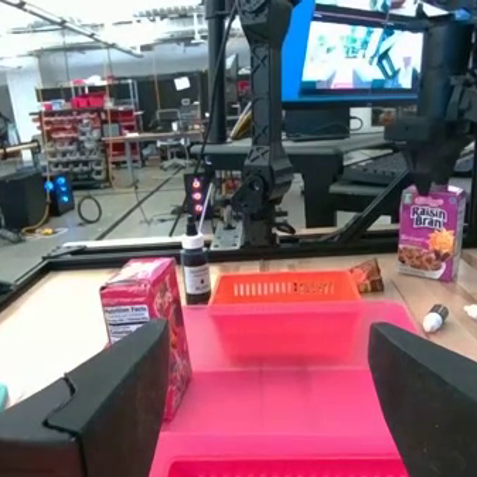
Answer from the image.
tool tip to the pink plastic tray at [289, 333]: 37 cm
